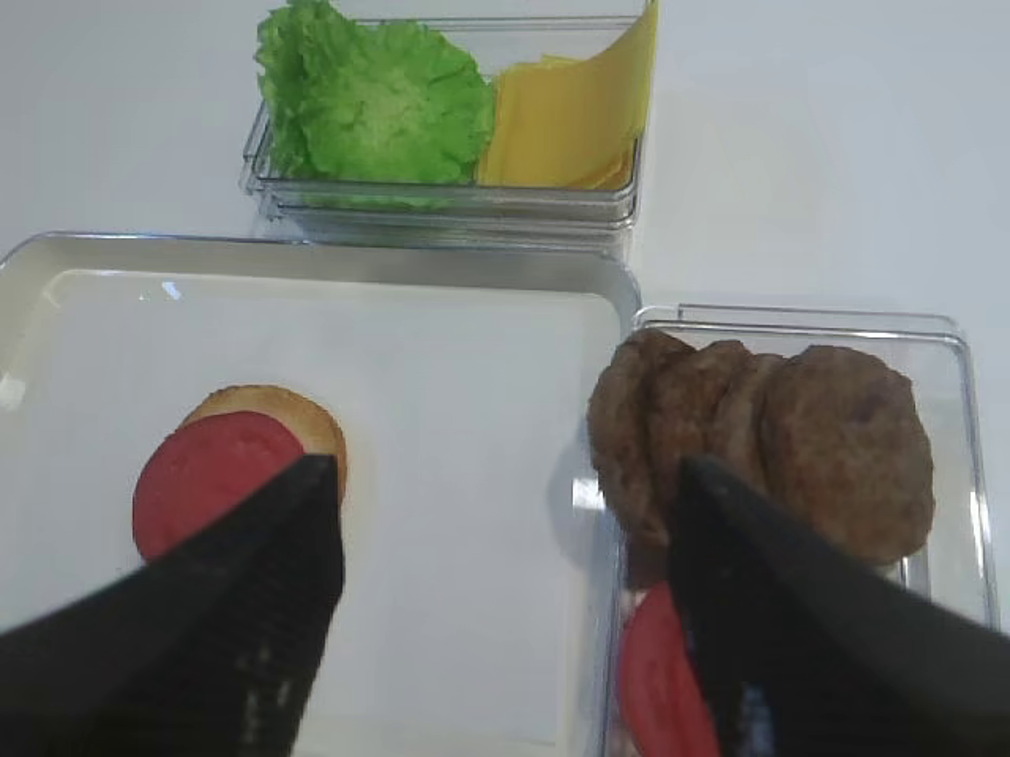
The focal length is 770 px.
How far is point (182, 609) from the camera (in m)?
0.073
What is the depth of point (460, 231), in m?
0.390
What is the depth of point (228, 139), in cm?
48.9
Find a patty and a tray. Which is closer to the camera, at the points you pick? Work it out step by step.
Patty: pixel (619, 442), depth ≈ 29.4 cm
Tray: pixel (453, 361), depth ≈ 39.9 cm
Comparison: 29.4 < 39.9
Answer: patty
